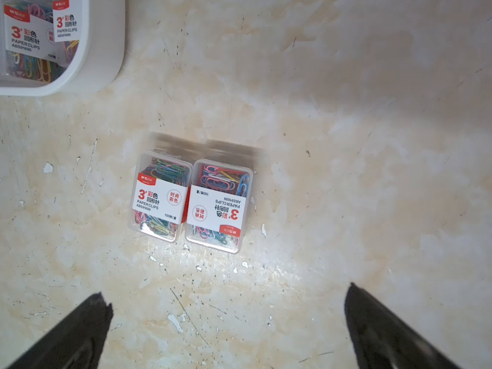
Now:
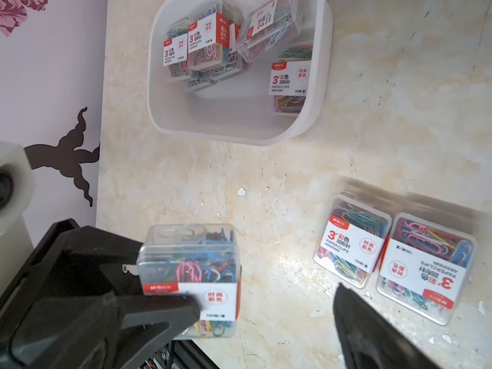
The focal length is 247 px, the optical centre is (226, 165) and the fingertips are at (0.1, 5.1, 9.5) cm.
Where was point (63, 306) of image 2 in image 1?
out of view
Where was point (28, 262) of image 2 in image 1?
out of view
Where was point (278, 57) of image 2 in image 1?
out of view
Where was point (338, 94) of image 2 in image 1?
[140, 43]
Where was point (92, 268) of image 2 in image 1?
out of view
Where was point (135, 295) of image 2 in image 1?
out of view
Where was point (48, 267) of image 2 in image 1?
out of view
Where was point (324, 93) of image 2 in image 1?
[124, 41]
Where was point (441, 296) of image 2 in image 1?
[232, 227]
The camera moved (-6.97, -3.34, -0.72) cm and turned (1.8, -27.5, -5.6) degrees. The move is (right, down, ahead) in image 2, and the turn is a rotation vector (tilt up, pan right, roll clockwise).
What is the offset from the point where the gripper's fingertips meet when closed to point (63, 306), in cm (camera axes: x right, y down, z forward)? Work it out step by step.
Same point in image 1: out of view, so can't triangulate
Estimated depth ≈ 12.2 cm
Right of the camera ≈ -8.1 cm
Down from the camera ≈ 6.5 cm
From the fingertips = (right, down, depth) - fingertips = (-8.1, 6.5, 12.2) - (0.1, 5.1, 9.5) = (-8.2, 1.4, 2.7) cm
Between the fingers? no
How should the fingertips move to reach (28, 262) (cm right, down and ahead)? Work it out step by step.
Same point in image 1: out of view, so can't triangulate
Estimated depth ≈ 14.7 cm
Right of the camera ≈ -11.8 cm
Down from the camera ≈ 5.4 cm
From the fingertips = (right, down, depth) - fingertips = (-11.8, 5.4, 14.7) - (0.1, 5.1, 9.5) = (-11.9, 0.3, 5.2) cm
Between the fingers? no
